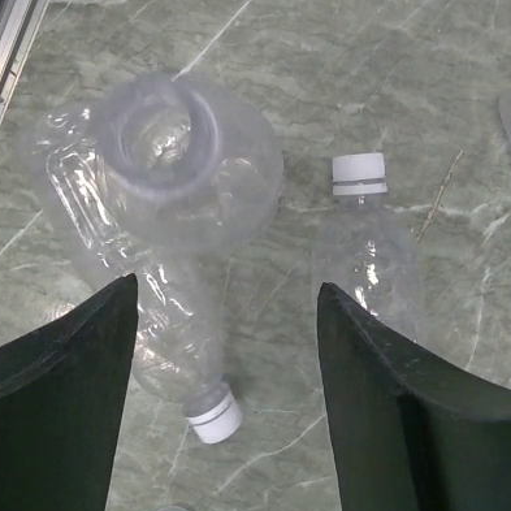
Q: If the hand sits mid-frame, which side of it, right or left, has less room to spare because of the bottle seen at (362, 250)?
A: right
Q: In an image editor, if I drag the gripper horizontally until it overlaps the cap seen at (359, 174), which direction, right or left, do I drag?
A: right
